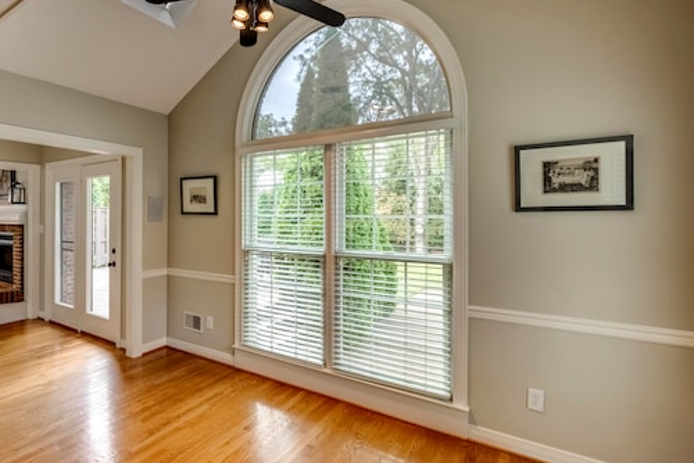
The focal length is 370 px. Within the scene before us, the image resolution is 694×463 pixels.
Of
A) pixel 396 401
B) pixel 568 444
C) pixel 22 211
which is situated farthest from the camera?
pixel 22 211

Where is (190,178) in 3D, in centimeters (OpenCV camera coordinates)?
(-155, -53, 352)

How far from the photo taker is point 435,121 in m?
2.41

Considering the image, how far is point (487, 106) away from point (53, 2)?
2824 mm

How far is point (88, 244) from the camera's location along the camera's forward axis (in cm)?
385

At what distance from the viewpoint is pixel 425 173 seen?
8.19 ft

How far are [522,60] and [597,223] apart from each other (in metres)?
1.00

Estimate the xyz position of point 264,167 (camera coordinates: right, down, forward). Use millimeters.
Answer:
(-723, -562, 3130)

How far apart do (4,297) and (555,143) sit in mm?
7105

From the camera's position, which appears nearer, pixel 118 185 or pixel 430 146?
pixel 430 146

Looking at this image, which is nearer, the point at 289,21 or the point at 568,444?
the point at 568,444

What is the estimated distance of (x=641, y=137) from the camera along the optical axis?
1.99 m

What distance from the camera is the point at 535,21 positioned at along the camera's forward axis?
7.09 feet

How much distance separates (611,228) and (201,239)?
3.14 metres

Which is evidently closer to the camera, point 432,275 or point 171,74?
point 432,275

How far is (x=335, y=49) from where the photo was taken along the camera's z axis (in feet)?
9.29

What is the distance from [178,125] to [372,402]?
309 cm

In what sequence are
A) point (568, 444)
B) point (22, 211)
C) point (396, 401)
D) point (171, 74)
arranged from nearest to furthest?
point (568, 444)
point (396, 401)
point (171, 74)
point (22, 211)

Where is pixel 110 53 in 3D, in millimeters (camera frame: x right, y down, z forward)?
(-1854, -1396, 2679)

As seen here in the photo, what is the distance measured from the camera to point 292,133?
9.78ft

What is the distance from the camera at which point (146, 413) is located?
2537mm

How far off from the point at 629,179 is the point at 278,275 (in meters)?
2.38

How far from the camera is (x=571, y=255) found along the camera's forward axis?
2173mm
